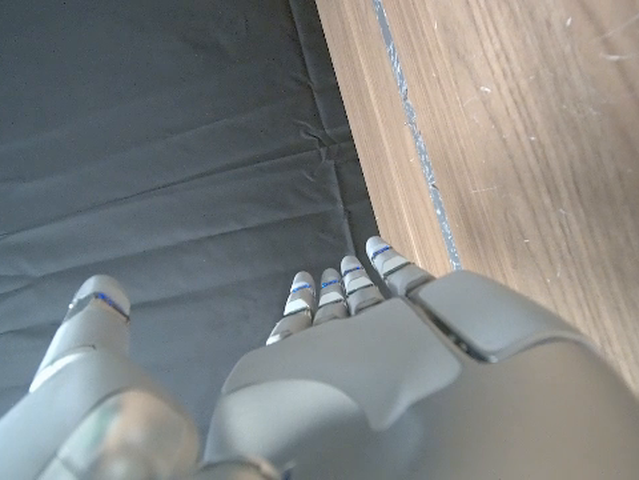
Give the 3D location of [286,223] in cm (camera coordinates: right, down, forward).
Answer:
(-6.0, -2.7, 54.2)

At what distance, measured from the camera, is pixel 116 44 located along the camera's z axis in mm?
584

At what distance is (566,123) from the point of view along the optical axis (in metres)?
0.128

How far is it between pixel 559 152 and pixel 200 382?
554 millimetres

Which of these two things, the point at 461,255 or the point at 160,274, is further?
the point at 160,274

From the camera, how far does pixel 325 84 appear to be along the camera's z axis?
573mm

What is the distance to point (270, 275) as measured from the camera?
0.531 m

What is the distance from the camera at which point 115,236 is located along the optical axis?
541 mm

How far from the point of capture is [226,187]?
550mm

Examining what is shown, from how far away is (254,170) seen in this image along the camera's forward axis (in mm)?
554

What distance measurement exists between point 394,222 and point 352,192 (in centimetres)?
14.8

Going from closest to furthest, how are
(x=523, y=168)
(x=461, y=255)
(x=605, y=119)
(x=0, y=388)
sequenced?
(x=605, y=119) → (x=523, y=168) → (x=461, y=255) → (x=0, y=388)

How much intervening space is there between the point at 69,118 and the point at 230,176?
33.1 cm

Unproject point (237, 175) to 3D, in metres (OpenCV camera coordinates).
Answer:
(-0.152, -0.109, 0.553)

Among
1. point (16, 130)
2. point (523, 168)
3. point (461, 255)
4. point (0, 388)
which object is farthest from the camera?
point (16, 130)

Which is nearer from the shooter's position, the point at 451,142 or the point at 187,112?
the point at 451,142

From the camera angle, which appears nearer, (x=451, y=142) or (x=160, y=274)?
(x=451, y=142)

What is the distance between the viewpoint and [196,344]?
20.35 inches

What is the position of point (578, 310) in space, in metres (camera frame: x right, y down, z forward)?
(0.124, 0.031, 0.144)

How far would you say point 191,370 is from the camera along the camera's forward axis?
1.679 ft

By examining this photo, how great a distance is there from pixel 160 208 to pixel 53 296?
0.781ft

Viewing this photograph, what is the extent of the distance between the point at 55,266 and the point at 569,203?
28.32 inches

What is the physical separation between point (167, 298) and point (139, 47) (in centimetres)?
45.0
